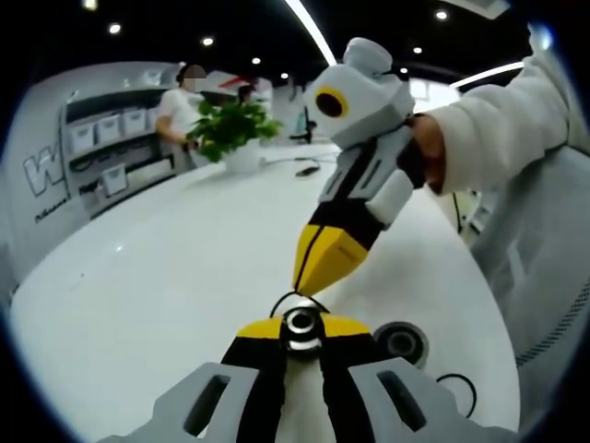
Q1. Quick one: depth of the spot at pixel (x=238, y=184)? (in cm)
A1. 55.7

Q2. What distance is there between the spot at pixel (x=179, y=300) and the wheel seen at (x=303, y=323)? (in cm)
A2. 13.3

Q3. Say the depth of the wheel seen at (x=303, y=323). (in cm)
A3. 12.2

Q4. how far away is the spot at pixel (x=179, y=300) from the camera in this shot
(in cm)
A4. 16.3

